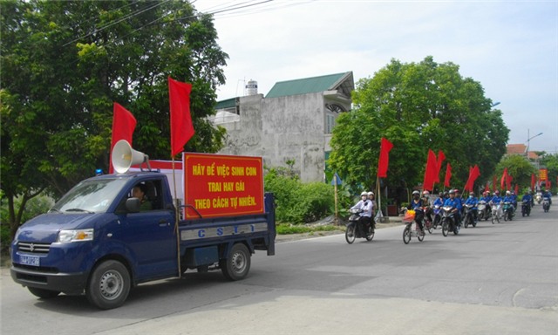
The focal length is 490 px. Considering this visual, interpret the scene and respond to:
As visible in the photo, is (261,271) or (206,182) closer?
(206,182)

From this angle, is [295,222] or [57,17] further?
[295,222]

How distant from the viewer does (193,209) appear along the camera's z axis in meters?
8.37

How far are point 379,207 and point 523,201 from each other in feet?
41.1

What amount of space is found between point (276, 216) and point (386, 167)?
658 cm

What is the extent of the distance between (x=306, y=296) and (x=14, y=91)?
1059 centimetres

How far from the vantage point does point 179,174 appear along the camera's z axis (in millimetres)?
9312

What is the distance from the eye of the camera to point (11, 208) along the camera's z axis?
54.7 feet

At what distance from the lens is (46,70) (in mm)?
13273

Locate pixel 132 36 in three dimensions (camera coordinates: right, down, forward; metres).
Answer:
(-4.32, -3.88, 14.48)

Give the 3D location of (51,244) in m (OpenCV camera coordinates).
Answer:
(-3.13, 1.06, 6.75)

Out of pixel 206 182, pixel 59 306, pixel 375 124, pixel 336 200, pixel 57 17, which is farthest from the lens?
pixel 375 124

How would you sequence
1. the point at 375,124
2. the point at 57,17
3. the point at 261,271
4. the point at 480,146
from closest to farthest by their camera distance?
the point at 261,271, the point at 57,17, the point at 375,124, the point at 480,146

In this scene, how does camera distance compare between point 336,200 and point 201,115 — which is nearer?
point 201,115

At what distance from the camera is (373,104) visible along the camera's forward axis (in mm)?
31781

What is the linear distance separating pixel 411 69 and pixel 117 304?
31376 mm

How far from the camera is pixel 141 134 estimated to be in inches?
558

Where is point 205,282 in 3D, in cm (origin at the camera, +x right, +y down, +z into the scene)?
(-139, 216, 924)

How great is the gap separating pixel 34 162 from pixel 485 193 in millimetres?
22818

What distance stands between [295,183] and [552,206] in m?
37.5

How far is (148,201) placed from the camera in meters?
8.12

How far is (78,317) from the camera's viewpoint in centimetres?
665

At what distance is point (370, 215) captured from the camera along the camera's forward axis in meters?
16.4
